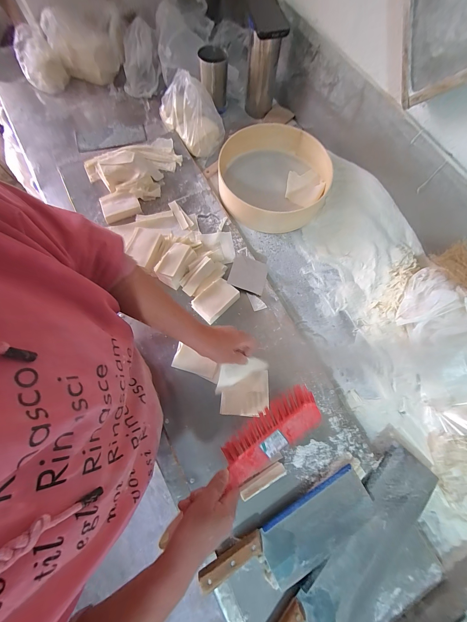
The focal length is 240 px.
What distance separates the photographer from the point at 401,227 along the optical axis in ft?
2.11

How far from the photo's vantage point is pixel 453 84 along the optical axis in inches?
16.82

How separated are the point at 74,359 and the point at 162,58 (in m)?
0.94

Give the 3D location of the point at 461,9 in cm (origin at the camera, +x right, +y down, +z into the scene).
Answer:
(34.2, -44.9, 39.4)

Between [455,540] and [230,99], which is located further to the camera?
[230,99]

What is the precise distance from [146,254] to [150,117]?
1.745 feet

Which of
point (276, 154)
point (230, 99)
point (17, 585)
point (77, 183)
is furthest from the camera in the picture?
point (230, 99)

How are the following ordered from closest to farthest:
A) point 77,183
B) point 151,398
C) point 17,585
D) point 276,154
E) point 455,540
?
point 17,585 → point 151,398 → point 455,540 → point 77,183 → point 276,154

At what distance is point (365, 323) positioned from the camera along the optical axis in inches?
23.32

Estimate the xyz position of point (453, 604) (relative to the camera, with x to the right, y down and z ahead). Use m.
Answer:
(0.389, 0.520, 0.394)

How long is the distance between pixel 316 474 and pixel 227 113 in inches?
41.16

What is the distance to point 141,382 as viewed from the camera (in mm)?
357

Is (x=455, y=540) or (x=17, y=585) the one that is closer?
(x=17, y=585)

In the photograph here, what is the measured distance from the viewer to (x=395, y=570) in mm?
418

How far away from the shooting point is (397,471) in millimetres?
468

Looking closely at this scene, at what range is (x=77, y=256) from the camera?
28.4cm

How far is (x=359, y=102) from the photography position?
0.65 meters

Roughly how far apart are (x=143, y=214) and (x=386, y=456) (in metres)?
0.79

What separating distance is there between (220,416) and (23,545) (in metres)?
0.35

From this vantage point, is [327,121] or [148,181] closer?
[148,181]

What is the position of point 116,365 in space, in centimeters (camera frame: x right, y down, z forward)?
(-13.8, 6.6, 28.0)

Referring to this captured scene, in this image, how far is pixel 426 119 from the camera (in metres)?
0.53

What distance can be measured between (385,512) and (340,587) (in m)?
0.15
